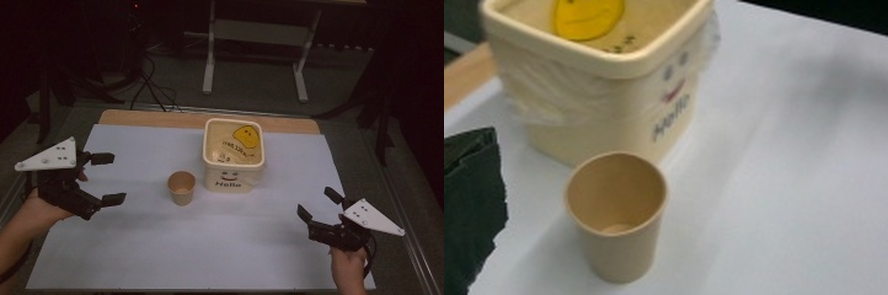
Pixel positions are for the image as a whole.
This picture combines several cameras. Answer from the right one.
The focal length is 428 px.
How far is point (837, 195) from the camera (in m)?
0.41
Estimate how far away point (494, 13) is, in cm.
33.7
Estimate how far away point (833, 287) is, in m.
0.34
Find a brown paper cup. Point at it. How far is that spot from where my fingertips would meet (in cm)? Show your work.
Where the fingertips would meet: at (706, 158), depth ~ 11.4 cm
Brown paper cup: at (616, 215), depth ~ 36.2 cm
Forward = object depth - fingertip depth = 36.2 - 11.4 = 24.8 cm
Right of the fingertips ~ -5.6 cm
Down from the fingertips ~ 6.5 cm
Straight-line distance = sqrt(forward**2 + right**2 + down**2) = sqrt(24.8**2 + (-5.6)**2 + 6.5**2) = 26.2 cm
